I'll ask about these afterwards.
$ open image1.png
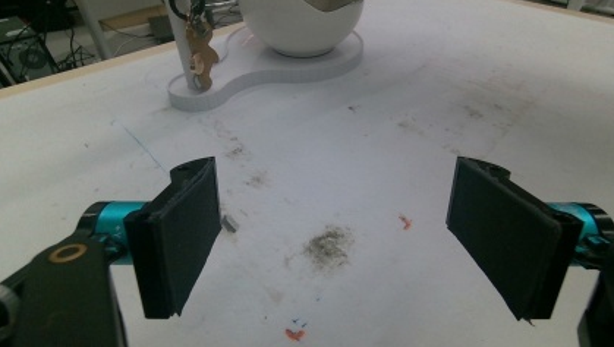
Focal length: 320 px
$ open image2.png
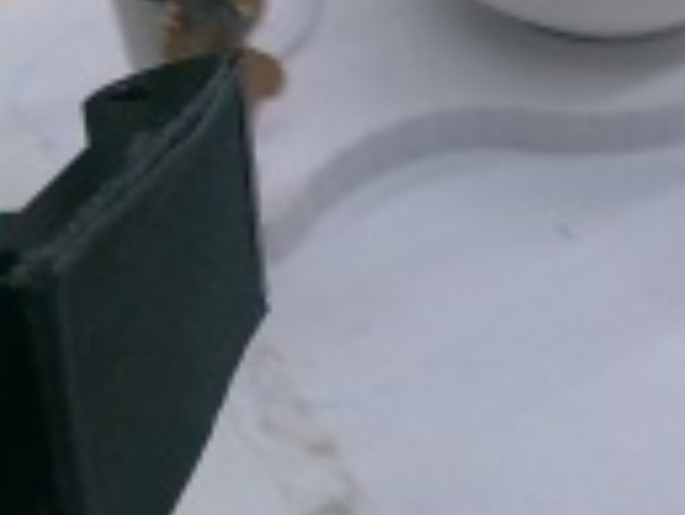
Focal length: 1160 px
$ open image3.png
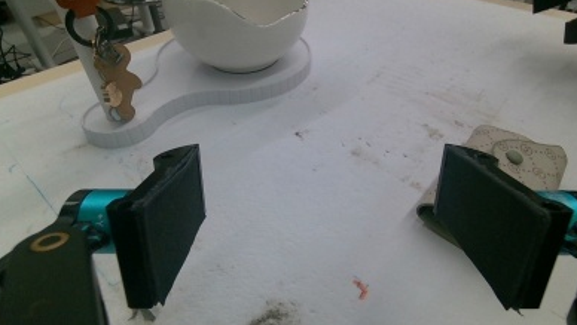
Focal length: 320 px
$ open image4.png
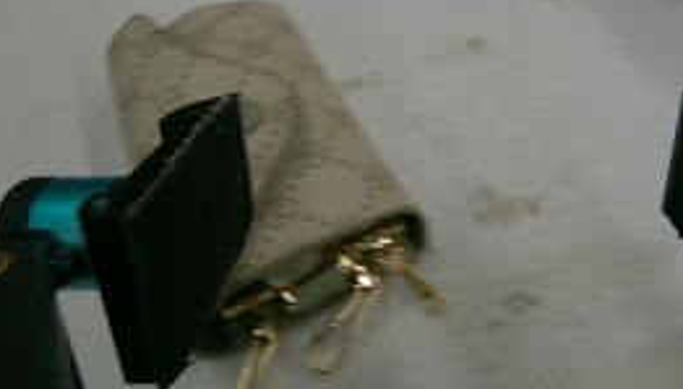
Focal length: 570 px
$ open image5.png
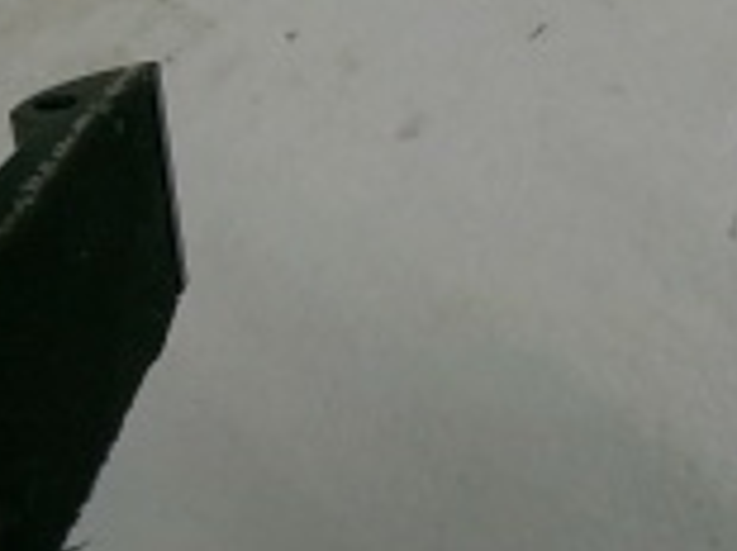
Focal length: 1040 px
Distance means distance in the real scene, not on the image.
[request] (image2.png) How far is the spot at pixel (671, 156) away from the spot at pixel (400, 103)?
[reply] 7.7 centimetres.
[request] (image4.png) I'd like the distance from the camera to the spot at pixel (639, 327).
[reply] 14.0 centimetres.
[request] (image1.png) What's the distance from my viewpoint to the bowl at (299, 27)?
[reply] 31.3 centimetres.
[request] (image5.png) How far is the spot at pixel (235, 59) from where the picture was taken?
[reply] 18.1 centimetres.
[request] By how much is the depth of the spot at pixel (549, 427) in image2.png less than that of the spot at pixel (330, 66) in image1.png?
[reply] 8.5 centimetres.
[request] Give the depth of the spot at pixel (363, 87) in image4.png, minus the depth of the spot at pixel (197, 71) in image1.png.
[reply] -8.1 centimetres.
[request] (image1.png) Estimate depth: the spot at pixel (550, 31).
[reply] 48.1 centimetres.
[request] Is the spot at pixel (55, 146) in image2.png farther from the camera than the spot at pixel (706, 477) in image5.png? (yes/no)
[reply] Yes.
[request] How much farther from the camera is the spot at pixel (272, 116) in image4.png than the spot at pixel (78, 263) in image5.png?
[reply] 5.5 centimetres.
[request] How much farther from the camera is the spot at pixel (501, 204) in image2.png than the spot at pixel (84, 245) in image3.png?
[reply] 24.6 centimetres.
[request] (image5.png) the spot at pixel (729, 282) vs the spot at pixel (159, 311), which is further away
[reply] The spot at pixel (729, 282).
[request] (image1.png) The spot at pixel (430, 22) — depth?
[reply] 49.6 centimetres.
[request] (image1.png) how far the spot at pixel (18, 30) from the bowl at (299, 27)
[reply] 156.8 centimetres.
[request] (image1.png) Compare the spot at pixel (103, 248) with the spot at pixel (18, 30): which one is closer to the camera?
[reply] The spot at pixel (103, 248).
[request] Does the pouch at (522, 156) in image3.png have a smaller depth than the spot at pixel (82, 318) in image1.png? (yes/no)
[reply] No.
